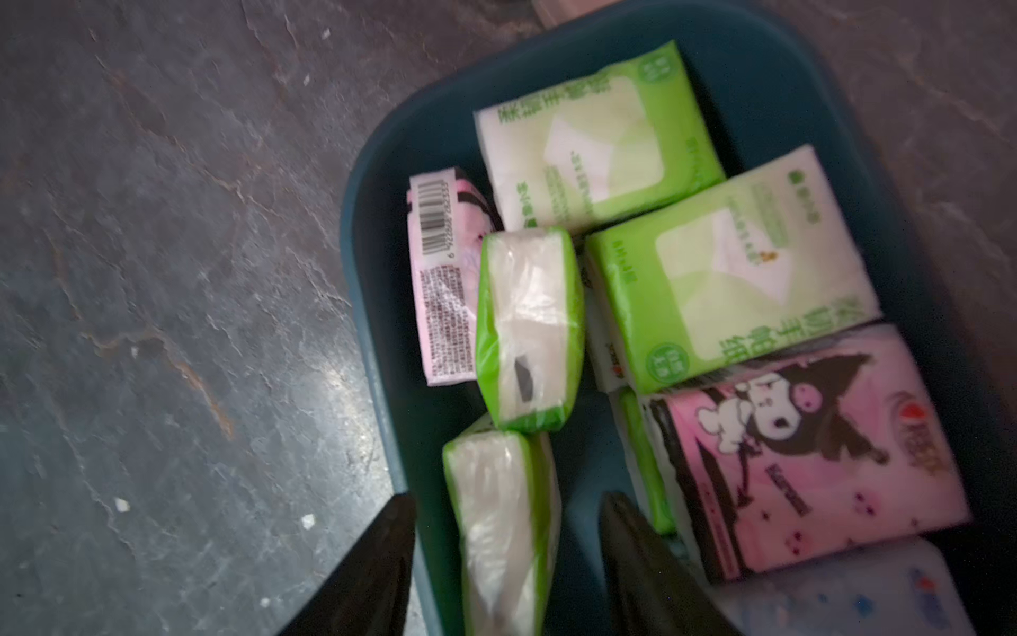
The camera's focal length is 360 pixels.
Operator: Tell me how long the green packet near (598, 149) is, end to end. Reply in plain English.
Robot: The span of the green packet near (598, 149) along its longest direction is 7.2 cm.
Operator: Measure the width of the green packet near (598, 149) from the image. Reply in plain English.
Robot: A grasp on the green packet near (598, 149) requires a jaw opening of about 5.0 cm.
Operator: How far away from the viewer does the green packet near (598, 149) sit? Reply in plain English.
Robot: The photo places the green packet near (598, 149) at a depth of 12.1 cm.
